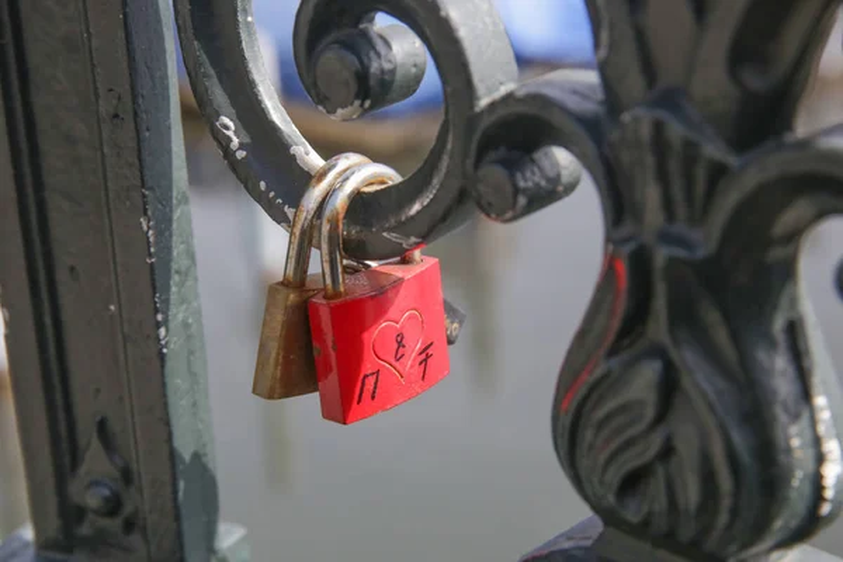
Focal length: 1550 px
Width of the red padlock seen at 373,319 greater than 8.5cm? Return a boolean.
false
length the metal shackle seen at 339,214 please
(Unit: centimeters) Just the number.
3.7
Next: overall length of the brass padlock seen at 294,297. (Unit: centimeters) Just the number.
6.8
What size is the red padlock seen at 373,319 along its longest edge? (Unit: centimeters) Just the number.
6.9
